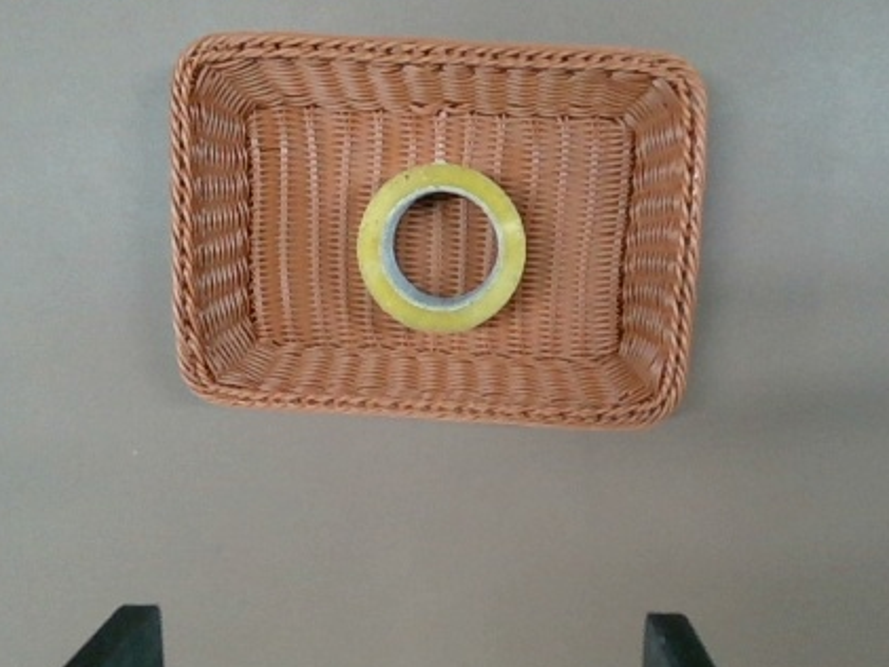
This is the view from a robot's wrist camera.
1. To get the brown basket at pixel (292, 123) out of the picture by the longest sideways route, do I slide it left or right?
Right.
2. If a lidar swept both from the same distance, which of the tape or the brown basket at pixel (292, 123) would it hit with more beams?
The brown basket.
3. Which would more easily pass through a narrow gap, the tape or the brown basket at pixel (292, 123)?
The tape.
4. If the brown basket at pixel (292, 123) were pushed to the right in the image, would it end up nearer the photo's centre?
Yes.
